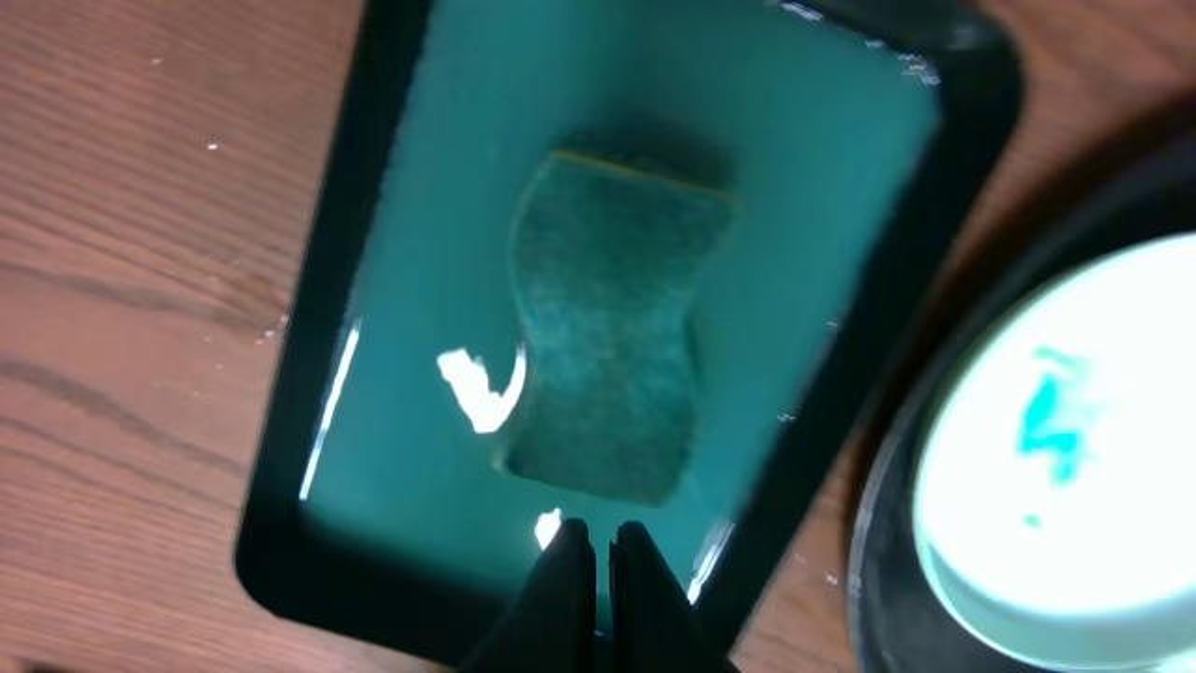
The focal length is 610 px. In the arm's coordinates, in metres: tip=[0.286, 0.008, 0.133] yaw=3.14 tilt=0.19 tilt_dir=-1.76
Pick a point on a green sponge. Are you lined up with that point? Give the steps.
Green sponge: pixel (608, 326)
Spot straight below the gripper: (587, 340)
Error right in the picture ~ 0.007 m
Error up in the picture ~ 0.006 m
Picture right, in the arm's axes = (cos(yaw), sin(yaw)) = (cos(3.14), sin(3.14)) = (-1.000, 0.002)
Picture up, in the arm's axes = (-sin(yaw), cos(yaw)) = (-0.002, -1.000)
Move = error right * picture right + error up * picture up = 0.007 * (-1.000, 0.002) + 0.006 * (-0.002, -1.000) = (-0.007, -0.006) m
New position = tip + move = (0.286, 0.008) + (-0.007, -0.006) = (0.279, 0.002) m
Length of the move = sqrt((-0.007)**2 + (-0.006)**2) = 0.009 m
Lined up (within 0.02 m)? 0.009 < 0.02, so yes
